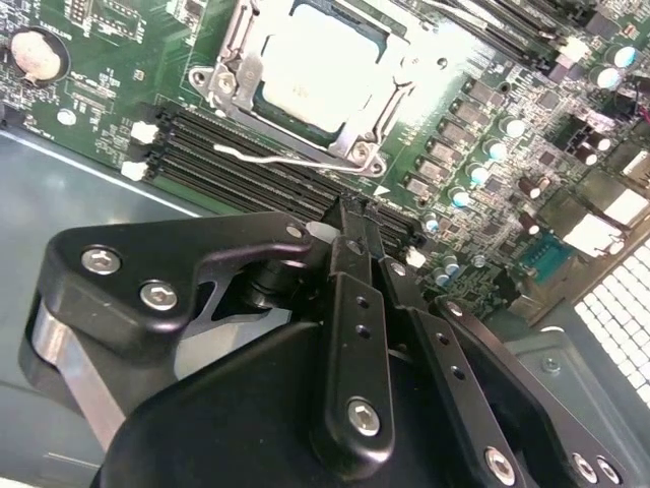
1. What's the camera depth reading for the spot at (x=590, y=269)?
1. 20.0 cm
2. 11.6 cm
1
2. What distance separates the spot at (x=363, y=378) from the camera?
1. 7.0 cm
2. 3.9 cm
1
3. The spot at (x=96, y=25) and the spot at (x=493, y=446): which is further from the camera?
1. the spot at (x=96, y=25)
2. the spot at (x=493, y=446)
1
4. In this picture, how far from the camera is the spot at (x=531, y=28)?
1. 11.0 cm
2. 16.6 cm
3. 25.1 cm
4. 7.2 cm
2
5. How much farther from the camera is the spot at (x=471, y=67) than the spot at (x=506, y=403)?
1. 5.1 cm
2. 13.4 cm
3. 8.3 cm
3
6. Measure how far the spot at (x=506, y=403) and the spot at (x=96, y=25) are from each other.
1. 13.1 cm
2. 20.8 cm
3. 33.0 cm
2
7. Can you estimate how far the spot at (x=471, y=67) is from the spot at (x=493, y=446)?
1. 35.4 cm
2. 16.2 cm
3. 3.4 cm
4. 7.4 cm
2
